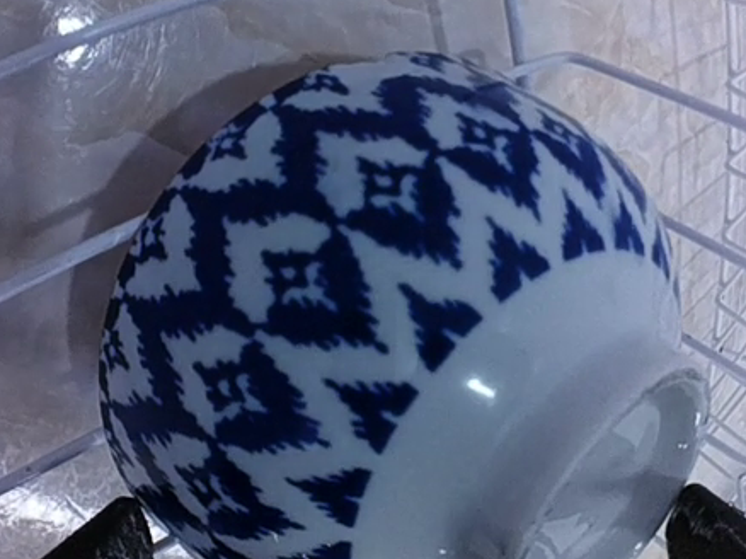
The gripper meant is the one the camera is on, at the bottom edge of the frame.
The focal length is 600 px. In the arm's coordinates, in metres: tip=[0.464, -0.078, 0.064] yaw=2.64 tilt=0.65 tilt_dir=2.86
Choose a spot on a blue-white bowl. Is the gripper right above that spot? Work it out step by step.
Blue-white bowl: at (404, 396)
Spot straight below the gripper: (407, 532)
Error right in the picture ≈ -0.009 m
Error up in the picture ≈ 0.039 m
Picture right, in the arm's axes = (cos(yaw), sin(yaw)) = (cos(2.64), sin(2.64)) = (-0.877, 0.481)
Picture up, in the arm's axes = (-sin(yaw), cos(yaw)) = (-0.481, -0.877)
Move = error right × picture right + error up × picture up = -0.009 × (-0.877, 0.481) + 0.039 × (-0.481, -0.877) = (-0.011, -0.039) m
New position = tip + move = (0.464, -0.078) + (-0.011, -0.039) = (0.453, -0.117) m
Distance to move = √((-0.011)² + (-0.039)²) = 0.041 m
Lined up (within 0.02 m)? 0.041 ≥ 0.02, so no
